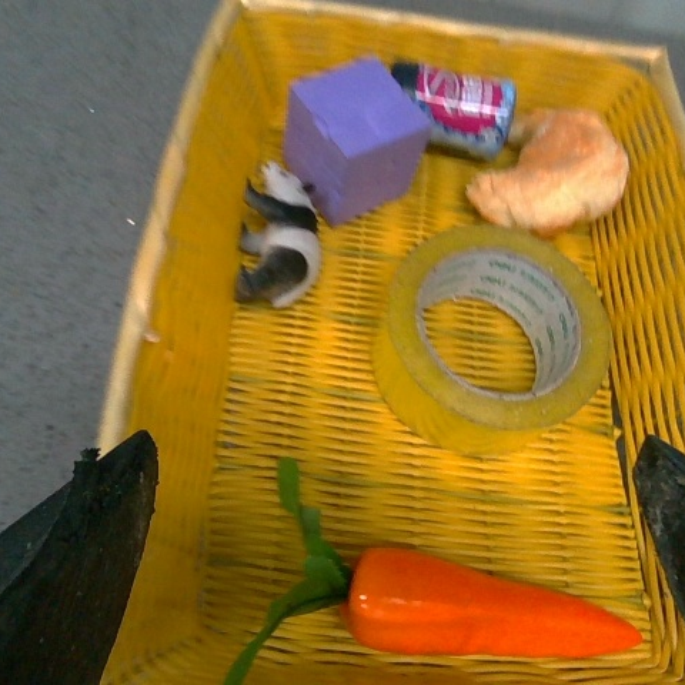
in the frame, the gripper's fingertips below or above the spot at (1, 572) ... above
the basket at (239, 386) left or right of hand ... left
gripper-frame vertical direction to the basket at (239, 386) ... down
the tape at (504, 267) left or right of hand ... right
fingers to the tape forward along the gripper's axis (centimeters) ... 19.9
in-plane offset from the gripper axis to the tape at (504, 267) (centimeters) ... 7.7 to the right; 4.4 down
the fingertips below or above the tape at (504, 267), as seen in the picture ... below
